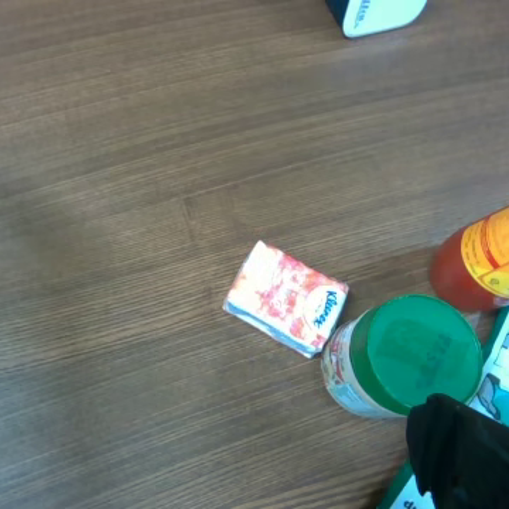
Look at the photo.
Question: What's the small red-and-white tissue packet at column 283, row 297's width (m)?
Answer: 0.074 metres

